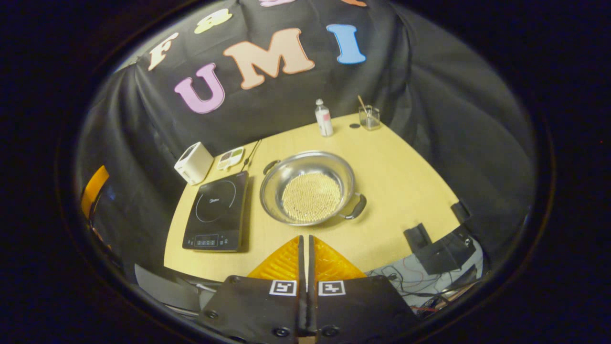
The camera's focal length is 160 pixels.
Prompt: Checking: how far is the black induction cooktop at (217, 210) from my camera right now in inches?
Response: Around 18.0 inches

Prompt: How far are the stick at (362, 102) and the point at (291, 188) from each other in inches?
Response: Around 25.0 inches

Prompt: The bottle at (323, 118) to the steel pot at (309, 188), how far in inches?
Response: Around 14.2 inches

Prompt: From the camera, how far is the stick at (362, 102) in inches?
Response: Around 27.5 inches

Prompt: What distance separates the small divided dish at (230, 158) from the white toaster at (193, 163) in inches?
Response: Around 8.3 inches

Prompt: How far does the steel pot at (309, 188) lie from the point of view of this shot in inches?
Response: Around 19.5 inches

